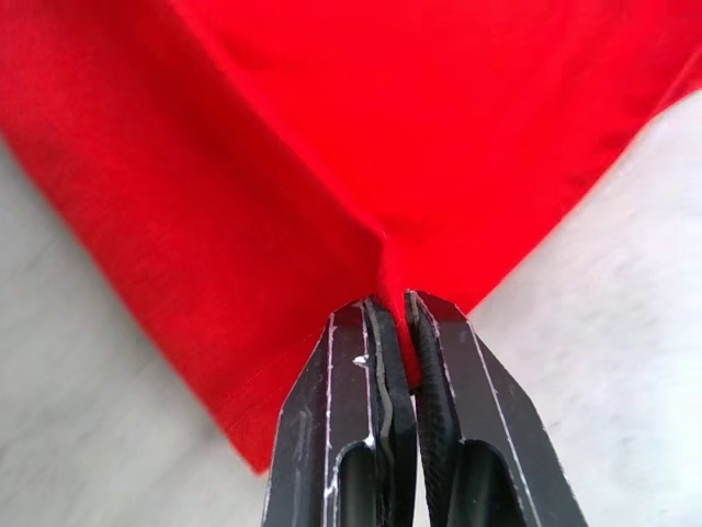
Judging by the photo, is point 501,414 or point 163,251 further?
point 163,251

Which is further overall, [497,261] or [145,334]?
[497,261]

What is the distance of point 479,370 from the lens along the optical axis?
0.067 metres

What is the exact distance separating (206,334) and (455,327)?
6.4 cm

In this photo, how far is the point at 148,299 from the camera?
107mm

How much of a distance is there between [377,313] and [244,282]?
44mm

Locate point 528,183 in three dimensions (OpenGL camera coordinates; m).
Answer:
(0.062, 0.027, -0.146)

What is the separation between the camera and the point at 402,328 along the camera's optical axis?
0.082 meters

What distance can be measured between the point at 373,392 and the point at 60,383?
0.286 ft

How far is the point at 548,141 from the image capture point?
0.153m

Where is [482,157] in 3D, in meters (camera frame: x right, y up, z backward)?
(0.044, 0.035, -0.143)

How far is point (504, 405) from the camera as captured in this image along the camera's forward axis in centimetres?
6.2

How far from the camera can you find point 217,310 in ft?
0.359

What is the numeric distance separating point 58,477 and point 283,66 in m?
0.120

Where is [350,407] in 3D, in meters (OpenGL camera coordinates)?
(0.000, -0.021, -0.061)

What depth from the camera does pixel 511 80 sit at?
0.151 metres

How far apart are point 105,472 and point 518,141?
0.518 feet

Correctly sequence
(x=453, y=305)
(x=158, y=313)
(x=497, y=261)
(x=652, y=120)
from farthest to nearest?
(x=652, y=120) → (x=497, y=261) → (x=158, y=313) → (x=453, y=305)

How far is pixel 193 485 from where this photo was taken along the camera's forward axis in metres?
0.108

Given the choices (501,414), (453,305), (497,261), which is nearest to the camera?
(501,414)

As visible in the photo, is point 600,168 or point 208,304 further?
point 600,168

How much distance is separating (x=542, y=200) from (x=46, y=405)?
0.518 ft

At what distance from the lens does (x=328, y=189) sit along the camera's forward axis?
109mm
